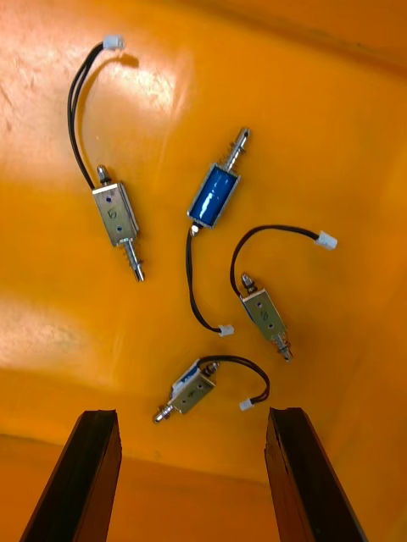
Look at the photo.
Q: So is point (190, 303) further from the camera than 8 centimetres, would you say?
A: yes
Q: Tell me how far into the scene point (161, 152) sits, measured from the camera. Round it.
A: about 17 centimetres
Q: Tell me the distance from the camera to point (354, 17). Round it.
A: about 13 centimetres
Q: I want to know how far point (161, 152) is from point (190, 303). Round it.
A: about 9 centimetres
